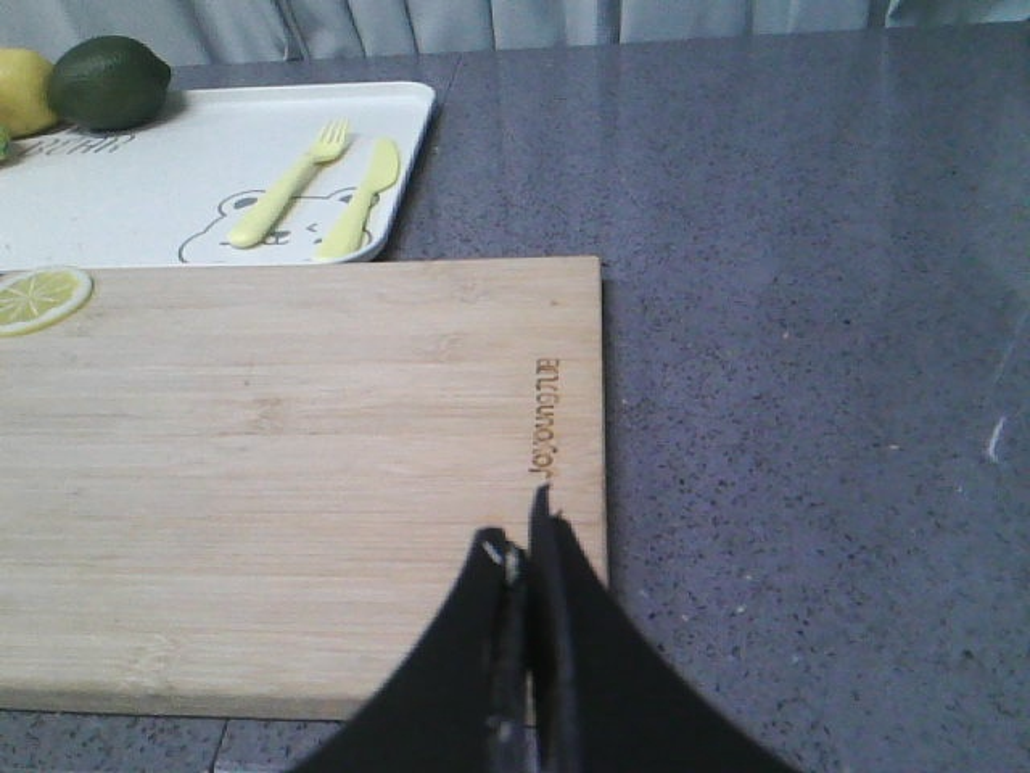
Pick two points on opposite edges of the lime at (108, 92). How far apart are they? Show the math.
Real span ≈ 6.7 cm
Edges: (108, 36), (108, 129)
Span in the image = 129 - 36 = 93 px
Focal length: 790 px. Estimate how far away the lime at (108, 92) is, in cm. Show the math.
Depth = focal length · real span / span in the image = 790 · 6.7 / 93 = 56.9 cm
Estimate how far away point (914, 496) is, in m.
0.300
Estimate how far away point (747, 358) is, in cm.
36.9
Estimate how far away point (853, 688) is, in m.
0.246
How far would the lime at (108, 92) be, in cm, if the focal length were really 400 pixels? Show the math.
Depth = focal length · real span / span in the image = 400 · 6.7 / 93 = 28.8 cm
